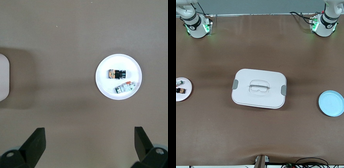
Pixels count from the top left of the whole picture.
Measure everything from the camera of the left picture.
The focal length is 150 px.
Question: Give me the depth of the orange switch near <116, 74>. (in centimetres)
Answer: 59.7 cm

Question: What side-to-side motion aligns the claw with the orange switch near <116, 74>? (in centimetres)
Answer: right: 8.3 cm

